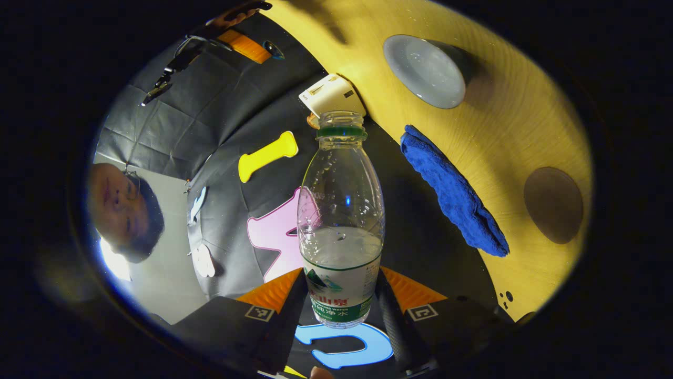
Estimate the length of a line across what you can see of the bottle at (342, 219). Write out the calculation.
Real size ≈ 5.5 cm
Opposite edges: (297, 219), (384, 219)
Size in pixels = 384 - 297 = 87 px
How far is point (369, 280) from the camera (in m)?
0.103
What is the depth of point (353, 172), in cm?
9.7
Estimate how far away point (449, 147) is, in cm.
21.6
